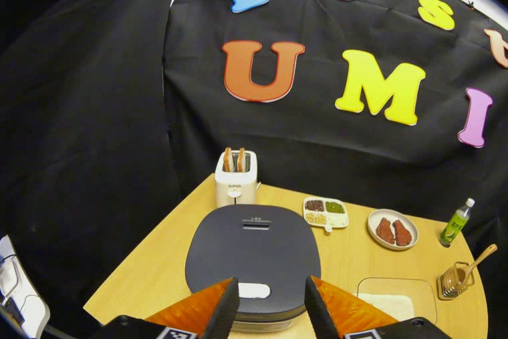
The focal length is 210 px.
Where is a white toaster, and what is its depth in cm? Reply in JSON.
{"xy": [234, 182], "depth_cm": 55.4}
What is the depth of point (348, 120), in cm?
72.7
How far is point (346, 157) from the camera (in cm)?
79.8
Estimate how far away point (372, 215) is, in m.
0.684
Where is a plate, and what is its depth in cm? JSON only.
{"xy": [382, 212], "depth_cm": 70.4}
